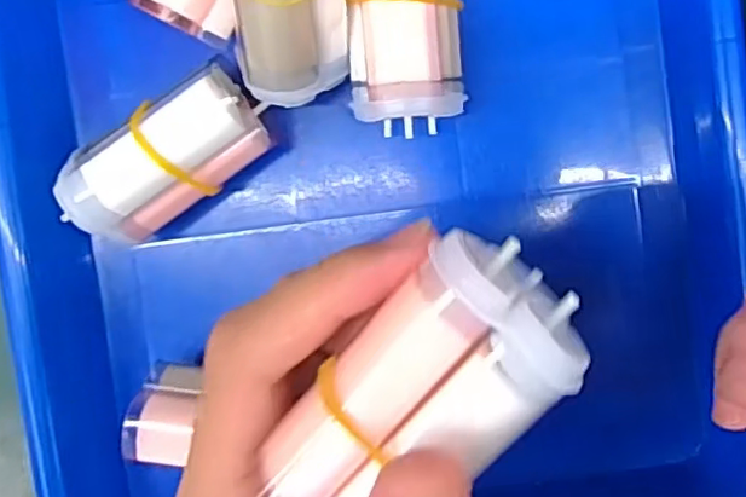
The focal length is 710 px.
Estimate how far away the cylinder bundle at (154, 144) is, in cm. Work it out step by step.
Opposite edges: (67, 222), (250, 104)
Actual size ≈ 7.2 cm
Apparent size = √((250 - 67)² + (222 - 104)²) = 218 px
Distance = focal length · actual size / apparent size = 710 · 7.2 / 218 = 23.4 cm
